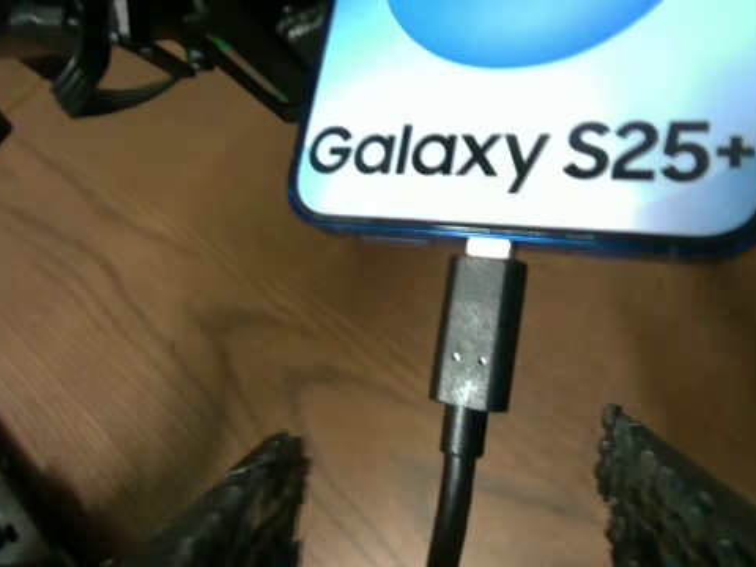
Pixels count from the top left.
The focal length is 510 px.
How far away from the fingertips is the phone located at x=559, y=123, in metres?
approx. 0.064 metres
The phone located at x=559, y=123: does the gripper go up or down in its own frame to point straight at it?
up
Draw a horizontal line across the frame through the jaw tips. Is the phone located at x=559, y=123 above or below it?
above
